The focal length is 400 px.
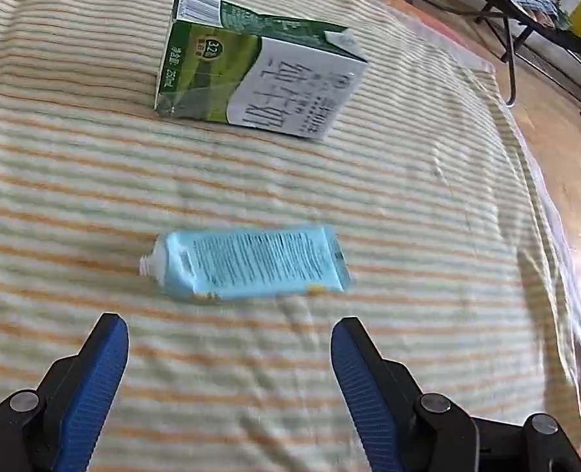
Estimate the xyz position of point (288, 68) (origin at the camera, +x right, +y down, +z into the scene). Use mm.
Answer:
(1, -86, 195)

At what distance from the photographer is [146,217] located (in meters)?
0.18

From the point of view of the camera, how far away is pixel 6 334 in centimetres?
13.2

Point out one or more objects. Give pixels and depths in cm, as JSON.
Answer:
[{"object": "light blue tube", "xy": [248, 264], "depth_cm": 18.6}, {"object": "striped towel", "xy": [95, 200], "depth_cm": 17.5}]

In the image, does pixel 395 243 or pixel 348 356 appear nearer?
pixel 348 356

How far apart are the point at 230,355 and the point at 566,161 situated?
5.385 feet

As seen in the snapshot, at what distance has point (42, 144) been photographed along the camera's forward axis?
0.571 ft

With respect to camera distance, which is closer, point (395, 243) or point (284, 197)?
point (284, 197)

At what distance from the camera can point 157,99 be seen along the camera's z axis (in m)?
0.20

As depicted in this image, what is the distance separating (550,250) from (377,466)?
36.0 centimetres

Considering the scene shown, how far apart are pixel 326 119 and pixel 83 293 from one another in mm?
165

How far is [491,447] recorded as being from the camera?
70 millimetres

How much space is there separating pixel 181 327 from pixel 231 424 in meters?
0.05

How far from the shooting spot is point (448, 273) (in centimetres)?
25.6

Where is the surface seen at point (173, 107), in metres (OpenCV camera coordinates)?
(-0.063, -0.071, 0.204)

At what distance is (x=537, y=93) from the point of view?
150.3 cm

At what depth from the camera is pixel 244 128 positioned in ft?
0.76

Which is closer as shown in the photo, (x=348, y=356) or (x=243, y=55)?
(x=348, y=356)
